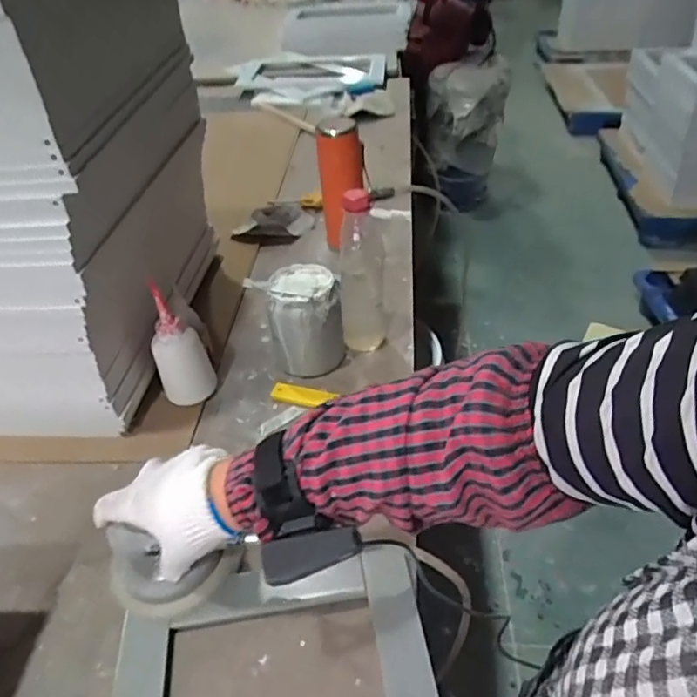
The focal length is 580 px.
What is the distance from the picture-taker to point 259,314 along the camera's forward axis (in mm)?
808

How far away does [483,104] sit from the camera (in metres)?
2.115

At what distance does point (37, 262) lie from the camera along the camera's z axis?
510mm

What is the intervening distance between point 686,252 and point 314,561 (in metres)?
2.015

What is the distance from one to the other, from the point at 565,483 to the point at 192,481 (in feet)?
0.853

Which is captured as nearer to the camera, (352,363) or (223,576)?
(223,576)

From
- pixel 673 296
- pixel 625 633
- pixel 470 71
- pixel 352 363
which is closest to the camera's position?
pixel 625 633

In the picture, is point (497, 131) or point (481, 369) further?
point (497, 131)

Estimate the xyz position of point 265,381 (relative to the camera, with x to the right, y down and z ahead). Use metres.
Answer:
(-0.104, 0.041, 0.728)

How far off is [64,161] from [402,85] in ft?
3.890

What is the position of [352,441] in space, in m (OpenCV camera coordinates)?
(0.003, 0.061, 0.384)

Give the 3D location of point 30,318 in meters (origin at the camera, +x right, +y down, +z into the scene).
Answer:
(-0.299, -0.028, 0.549)

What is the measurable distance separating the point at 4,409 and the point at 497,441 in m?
0.555

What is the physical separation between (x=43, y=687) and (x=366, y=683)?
260 millimetres

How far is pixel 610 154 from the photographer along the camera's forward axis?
7.713ft

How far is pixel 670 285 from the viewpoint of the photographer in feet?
5.624

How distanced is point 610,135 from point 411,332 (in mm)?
2031

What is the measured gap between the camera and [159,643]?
0.481 meters

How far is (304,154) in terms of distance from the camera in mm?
1116

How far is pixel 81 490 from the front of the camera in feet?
2.018

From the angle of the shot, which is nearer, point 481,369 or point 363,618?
point 481,369

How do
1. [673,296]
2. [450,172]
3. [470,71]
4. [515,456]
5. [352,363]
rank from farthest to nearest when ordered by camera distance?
[450,172], [470,71], [673,296], [352,363], [515,456]

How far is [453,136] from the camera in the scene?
2166 mm
